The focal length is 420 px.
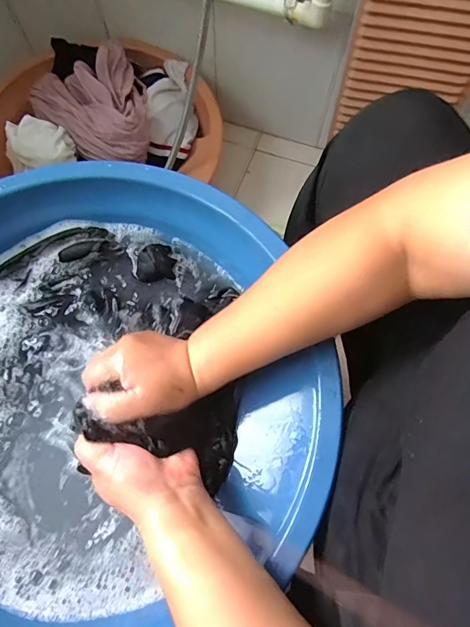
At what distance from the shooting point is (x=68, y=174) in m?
0.467

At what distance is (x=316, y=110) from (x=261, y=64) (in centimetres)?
15.1

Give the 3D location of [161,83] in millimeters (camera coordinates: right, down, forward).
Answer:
(-143, -448, 821)

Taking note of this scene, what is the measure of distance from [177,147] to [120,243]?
354 mm

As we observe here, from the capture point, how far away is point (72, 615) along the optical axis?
384 mm

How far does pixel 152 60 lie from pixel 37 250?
23.49 inches

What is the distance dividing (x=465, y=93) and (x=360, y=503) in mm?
644

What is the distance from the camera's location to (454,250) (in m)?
0.259

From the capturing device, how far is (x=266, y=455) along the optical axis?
0.379 m

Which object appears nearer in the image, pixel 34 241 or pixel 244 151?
pixel 34 241

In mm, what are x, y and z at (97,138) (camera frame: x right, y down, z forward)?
(-245, -311, 748)

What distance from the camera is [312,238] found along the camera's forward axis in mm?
332

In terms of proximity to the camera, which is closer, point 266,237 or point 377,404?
point 377,404

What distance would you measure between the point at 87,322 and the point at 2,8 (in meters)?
0.816

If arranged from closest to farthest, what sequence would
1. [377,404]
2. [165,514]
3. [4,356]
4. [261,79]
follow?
[165,514]
[377,404]
[4,356]
[261,79]

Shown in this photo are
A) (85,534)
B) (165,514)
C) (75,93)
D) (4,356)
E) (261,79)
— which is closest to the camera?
(165,514)

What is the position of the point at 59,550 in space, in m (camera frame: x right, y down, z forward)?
(-0.168, 0.226, 0.401)

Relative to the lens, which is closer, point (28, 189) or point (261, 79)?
point (28, 189)

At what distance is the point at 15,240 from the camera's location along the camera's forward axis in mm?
498

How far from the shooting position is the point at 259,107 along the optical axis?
943mm

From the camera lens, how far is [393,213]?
28.2 centimetres

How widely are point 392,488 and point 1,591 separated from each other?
1.220ft

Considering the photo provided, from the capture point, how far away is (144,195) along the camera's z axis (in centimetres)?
47.6
